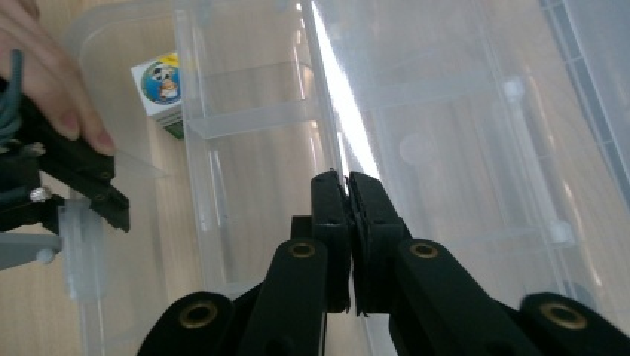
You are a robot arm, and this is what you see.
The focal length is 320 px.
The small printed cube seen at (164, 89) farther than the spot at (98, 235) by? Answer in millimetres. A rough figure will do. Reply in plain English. 33mm, approximately.
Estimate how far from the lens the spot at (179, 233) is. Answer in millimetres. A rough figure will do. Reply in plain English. Estimated at 289mm.
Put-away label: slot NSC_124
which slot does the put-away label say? The label says slot NSC_124.
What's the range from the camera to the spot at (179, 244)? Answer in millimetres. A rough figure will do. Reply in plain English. Roughly 287mm.
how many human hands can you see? There is one human hand in view.
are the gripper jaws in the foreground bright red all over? No, they're black.
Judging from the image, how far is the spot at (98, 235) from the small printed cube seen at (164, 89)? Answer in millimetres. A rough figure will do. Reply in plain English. I get 114mm.
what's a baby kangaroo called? A joey
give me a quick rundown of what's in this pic Gripper jaws are held over clear plastic storage on a light wood-look surface, with a small printed box near the top left.
